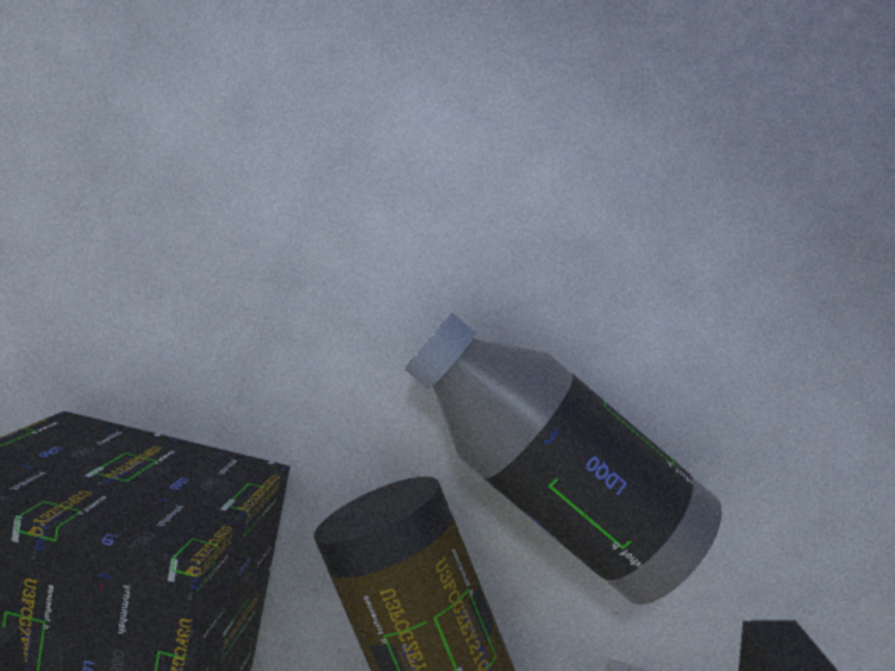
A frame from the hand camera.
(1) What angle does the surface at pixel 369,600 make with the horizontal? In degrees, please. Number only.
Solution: 17
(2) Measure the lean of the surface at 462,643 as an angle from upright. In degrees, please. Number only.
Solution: 50
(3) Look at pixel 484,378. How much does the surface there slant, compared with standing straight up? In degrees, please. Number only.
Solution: 54
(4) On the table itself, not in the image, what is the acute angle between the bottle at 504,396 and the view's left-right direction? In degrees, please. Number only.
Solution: 40
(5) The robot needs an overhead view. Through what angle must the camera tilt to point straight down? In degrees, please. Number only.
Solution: 10
